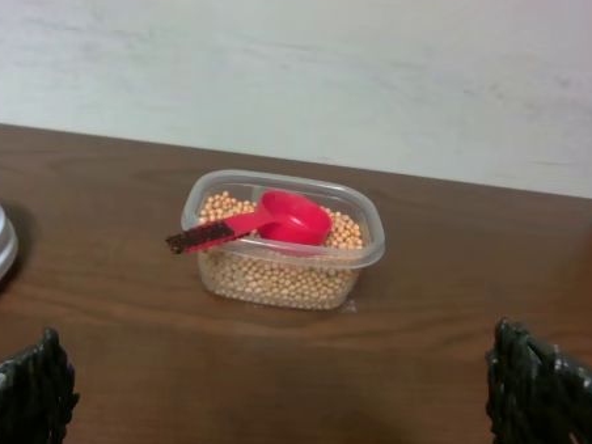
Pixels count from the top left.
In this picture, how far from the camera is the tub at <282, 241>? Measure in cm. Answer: Around 30.2 cm
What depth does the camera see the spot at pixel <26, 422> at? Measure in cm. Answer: Around 7.9 cm
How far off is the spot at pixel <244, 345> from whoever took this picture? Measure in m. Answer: Around 0.310 m
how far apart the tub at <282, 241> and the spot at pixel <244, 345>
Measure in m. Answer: Around 0.082 m
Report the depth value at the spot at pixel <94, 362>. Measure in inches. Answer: Around 10.8 in
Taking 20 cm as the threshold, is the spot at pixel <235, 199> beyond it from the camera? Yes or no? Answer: Yes
